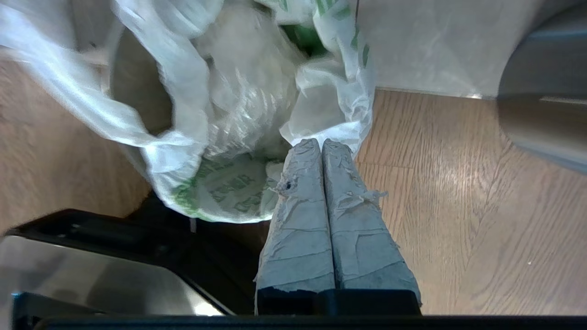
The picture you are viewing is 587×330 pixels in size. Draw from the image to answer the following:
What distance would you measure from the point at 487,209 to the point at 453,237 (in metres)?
0.08

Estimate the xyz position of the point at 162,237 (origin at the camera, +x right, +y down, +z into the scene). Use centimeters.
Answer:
(-19.3, 10.3, 42.9)

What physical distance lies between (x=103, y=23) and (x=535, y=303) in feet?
3.25

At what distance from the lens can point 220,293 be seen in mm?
390

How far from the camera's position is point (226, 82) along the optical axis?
241 millimetres

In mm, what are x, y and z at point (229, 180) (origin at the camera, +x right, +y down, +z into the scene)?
(-63, 13, 285)

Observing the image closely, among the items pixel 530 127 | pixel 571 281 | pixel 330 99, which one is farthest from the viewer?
pixel 571 281

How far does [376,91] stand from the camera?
50.2cm

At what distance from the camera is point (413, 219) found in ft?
1.87

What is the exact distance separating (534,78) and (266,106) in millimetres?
384

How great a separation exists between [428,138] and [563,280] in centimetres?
37.9

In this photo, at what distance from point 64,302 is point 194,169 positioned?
345 millimetres

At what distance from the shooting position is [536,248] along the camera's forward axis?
53.9 cm

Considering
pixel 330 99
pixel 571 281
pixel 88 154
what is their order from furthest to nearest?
pixel 88 154 > pixel 571 281 > pixel 330 99

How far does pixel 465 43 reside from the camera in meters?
0.46

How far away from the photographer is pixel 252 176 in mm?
295

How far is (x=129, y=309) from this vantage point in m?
0.40

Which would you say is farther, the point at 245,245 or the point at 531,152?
the point at 245,245

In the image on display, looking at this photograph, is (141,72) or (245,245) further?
(245,245)

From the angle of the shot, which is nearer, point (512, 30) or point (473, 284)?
point (512, 30)

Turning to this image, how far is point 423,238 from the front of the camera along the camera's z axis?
0.58 meters

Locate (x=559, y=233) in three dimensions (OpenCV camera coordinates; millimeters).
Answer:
(471, 119, 520)

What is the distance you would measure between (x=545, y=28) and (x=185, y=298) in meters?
0.62
